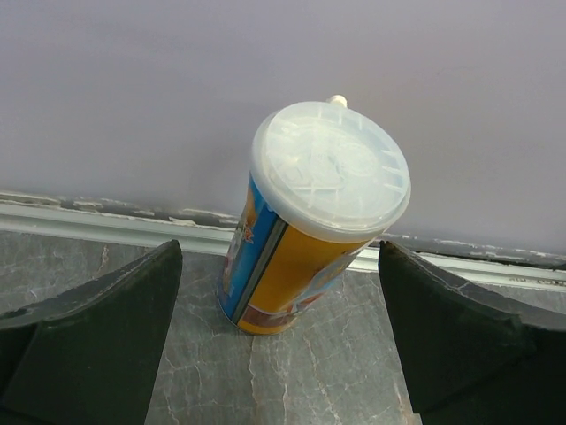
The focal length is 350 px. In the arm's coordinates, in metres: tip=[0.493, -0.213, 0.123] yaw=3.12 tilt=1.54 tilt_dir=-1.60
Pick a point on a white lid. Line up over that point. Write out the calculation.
White lid: at (329, 170)
Where the gripper would land: (278, 252)
Offset right in the image: about 0.013 m
Offset up in the image: about 0.015 m
Image right, in the arm's axes = (cos(yaw), sin(yaw)) = (cos(3.12), sin(3.12)) = (-1.000, 0.022)
Image up, in the arm's axes = (-sin(yaw), cos(yaw)) = (-0.022, -1.000)
Move = offset right * image right + offset up * image up = 0.013 * (-1.000, 0.022) + 0.015 * (-0.022, -1.000) = (-0.013, -0.015) m
Goal = tip + move = (0.493, -0.213) + (-0.013, -0.015) = (0.480, -0.228) m
Distance to move = sqrt((-0.013)^2 + (-0.015)^2) = 0.01985 m
Already lined up (within 0.02 m)? 0.01985 < 0.02, so yes
